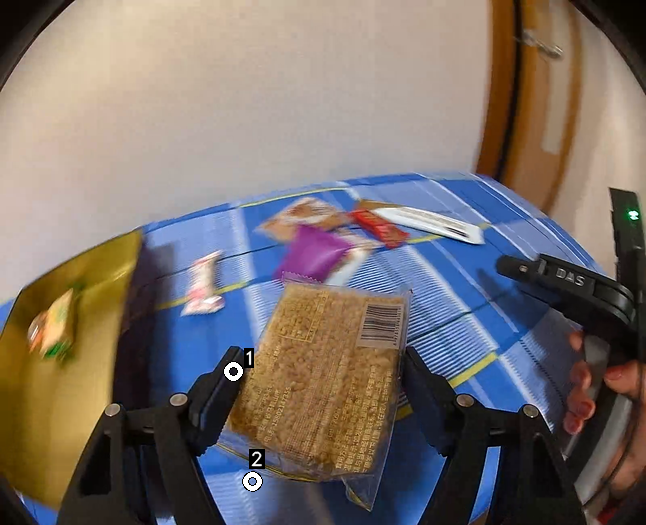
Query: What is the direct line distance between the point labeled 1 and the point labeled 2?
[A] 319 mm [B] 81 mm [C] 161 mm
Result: [B] 81 mm
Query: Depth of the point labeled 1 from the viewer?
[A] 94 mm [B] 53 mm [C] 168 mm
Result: [A] 94 mm
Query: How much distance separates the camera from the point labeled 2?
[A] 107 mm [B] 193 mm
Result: [A] 107 mm
